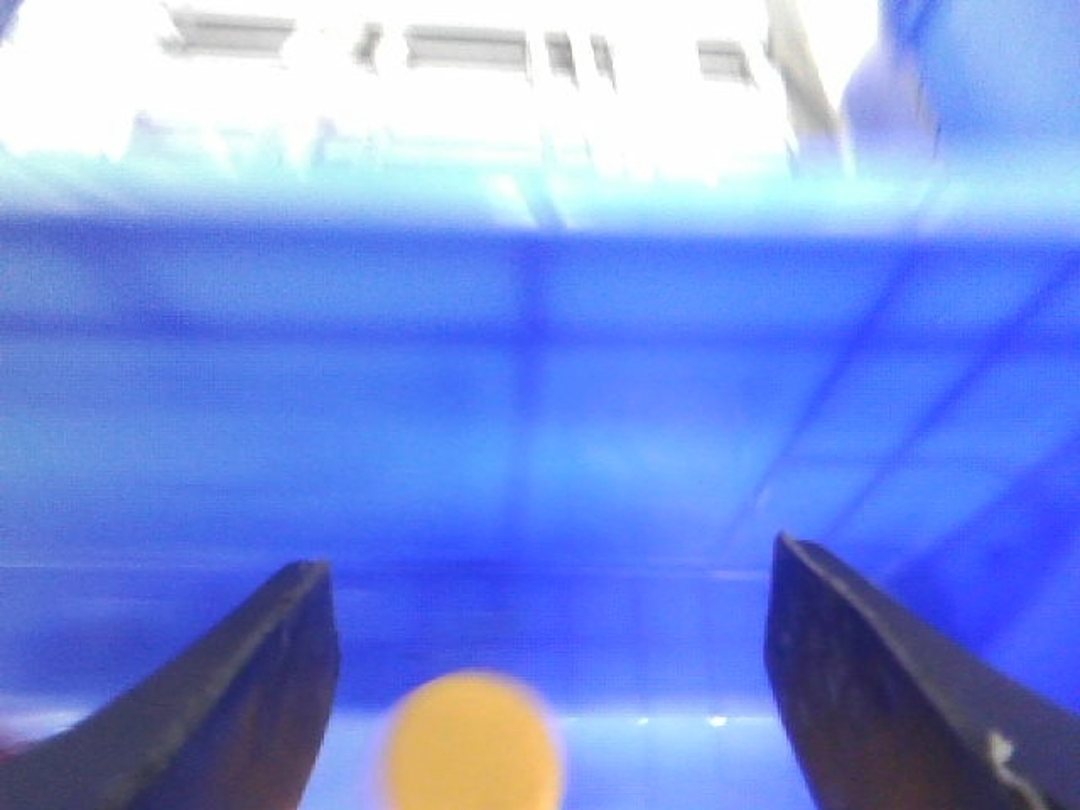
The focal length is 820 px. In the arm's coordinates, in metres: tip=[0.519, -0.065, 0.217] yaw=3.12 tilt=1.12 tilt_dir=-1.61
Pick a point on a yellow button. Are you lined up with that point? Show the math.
Yellow button: pixel (469, 746)
Where the gripper would land if it went straight down: (547, 788)
Gap right in the image ≈ -0.016 m
Gap up in the image ≈ 0.008 m
Image right, in the arm's axes = (cos(yaw), sin(yaw)) = (cos(3.12), sin(3.12)) = (-1.000, 0.022)
Image up, in the arm's axes = (-sin(yaw), cos(yaw)) = (-0.022, -1.000)
Move = gap right * image right + gap up * image up = -0.016 * (-1.000, 0.022) + 0.008 * (-0.022, -1.000) = (0.016, -0.008) m
Target = tip + move = (0.519, -0.065) + (0.016, -0.008) = (0.535, -0.073) m
Distance to move = sqrt(0.016^2 + (-0.008)^2) = 0.018 m
Lined up (within 0.02 m)? 0.018 < 0.02, so yes
